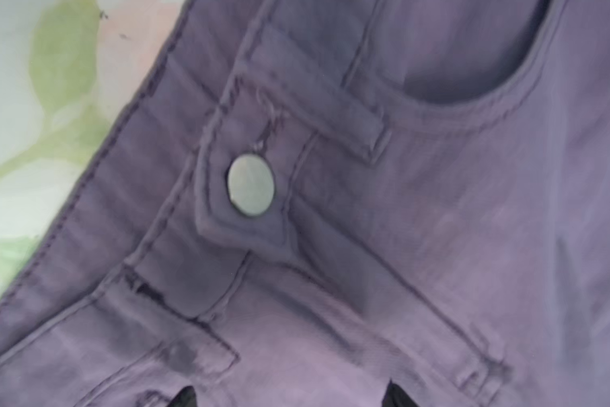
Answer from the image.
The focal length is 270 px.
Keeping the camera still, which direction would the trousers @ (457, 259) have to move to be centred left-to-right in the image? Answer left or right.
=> Left
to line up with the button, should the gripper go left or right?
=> Left
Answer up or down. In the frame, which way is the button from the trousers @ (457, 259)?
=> Up
